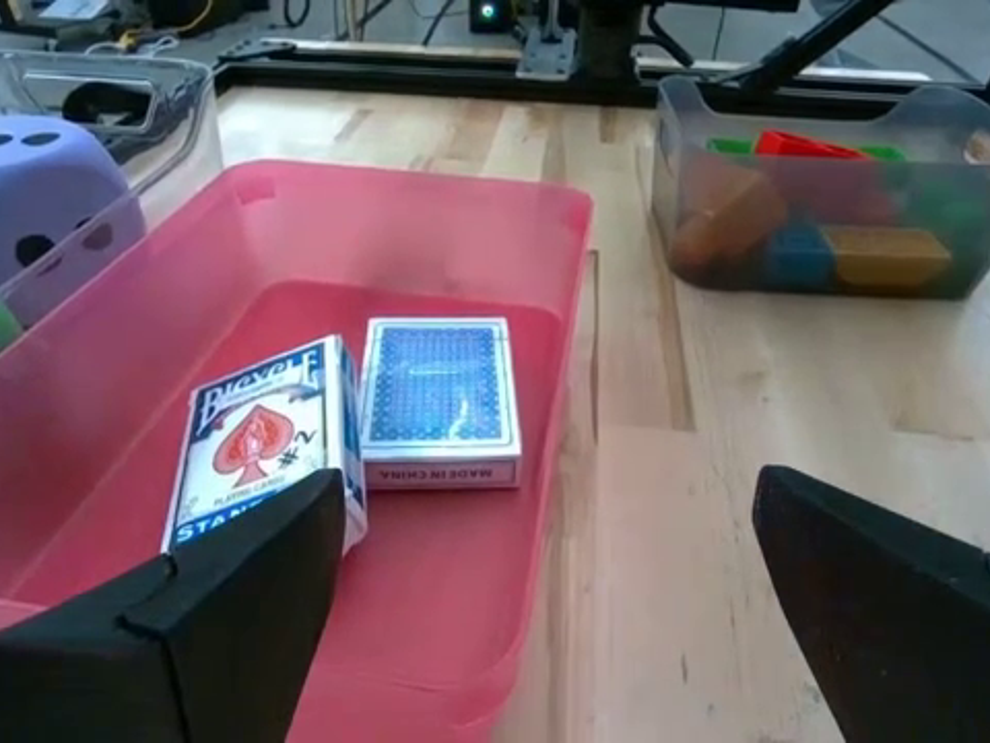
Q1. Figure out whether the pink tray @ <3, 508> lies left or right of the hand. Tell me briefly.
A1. From what I can see, left.

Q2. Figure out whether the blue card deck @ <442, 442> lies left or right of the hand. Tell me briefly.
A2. From what I can see, left.

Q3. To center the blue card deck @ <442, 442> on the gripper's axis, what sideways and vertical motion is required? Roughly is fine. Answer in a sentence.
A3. Move the gripper 3 cm left and 6 cm down.

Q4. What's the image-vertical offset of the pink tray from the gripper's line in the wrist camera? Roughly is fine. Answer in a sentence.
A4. The pink tray is 6 cm down.

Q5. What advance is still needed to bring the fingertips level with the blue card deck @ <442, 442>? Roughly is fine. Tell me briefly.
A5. 14 cm along the approach axis.

